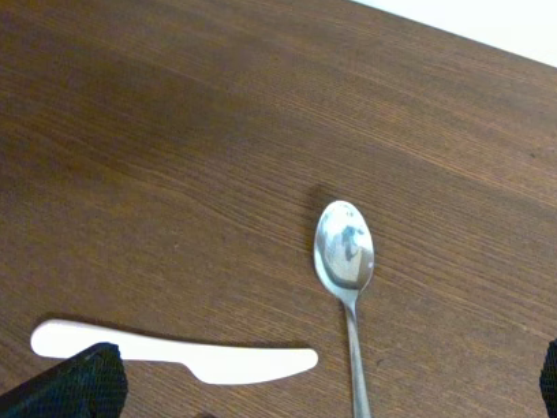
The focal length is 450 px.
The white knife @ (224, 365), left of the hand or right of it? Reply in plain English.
Left, that's it.
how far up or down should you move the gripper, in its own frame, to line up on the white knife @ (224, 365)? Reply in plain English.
Move 13.7 cm down.
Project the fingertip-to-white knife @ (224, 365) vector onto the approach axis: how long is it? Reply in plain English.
That'd be 13.4 cm.
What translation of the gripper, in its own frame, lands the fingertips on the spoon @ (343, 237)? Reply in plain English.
Move 0.4 cm to the right, 7.5 cm down and 18.7 cm forward.
